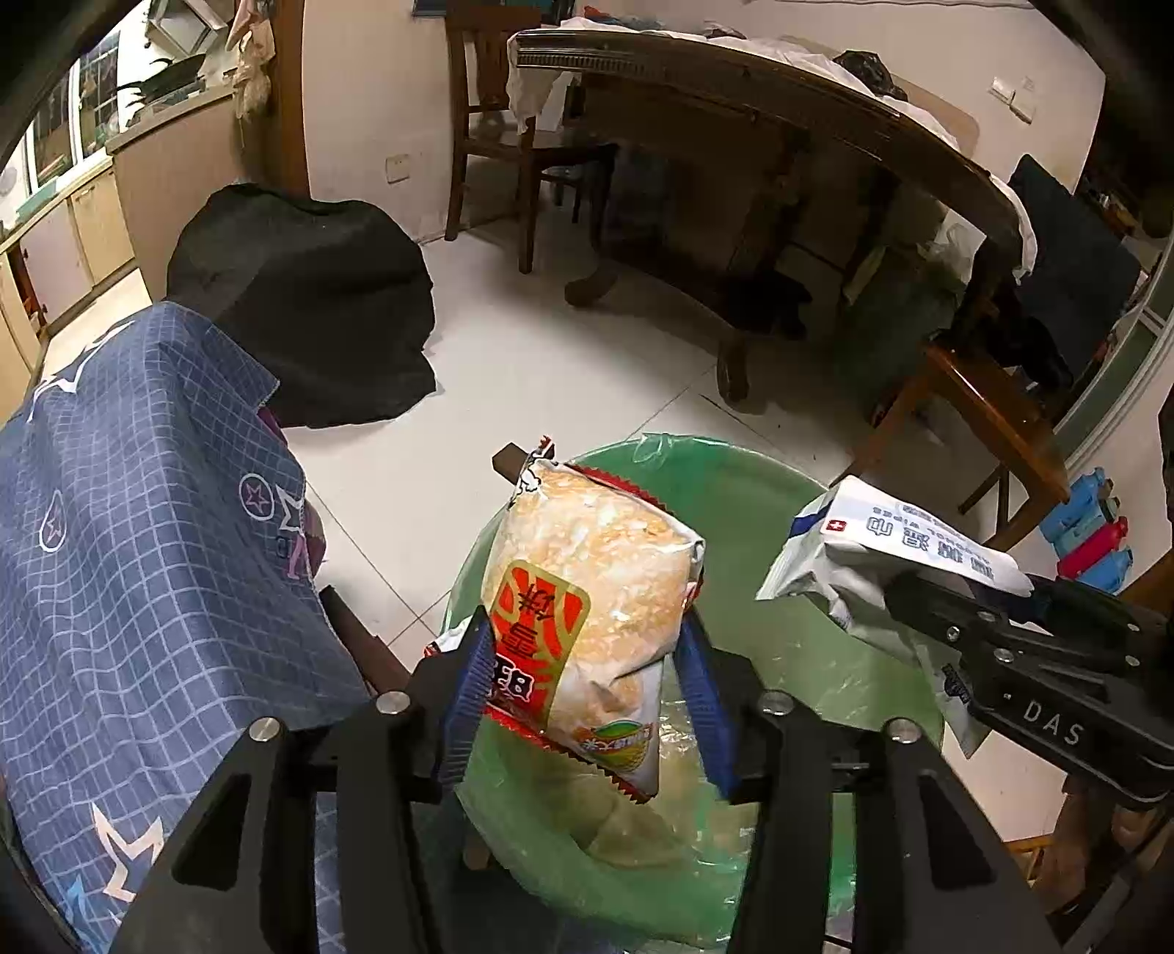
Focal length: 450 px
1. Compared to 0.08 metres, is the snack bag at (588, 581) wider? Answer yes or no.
No.
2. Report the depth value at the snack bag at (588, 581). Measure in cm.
10
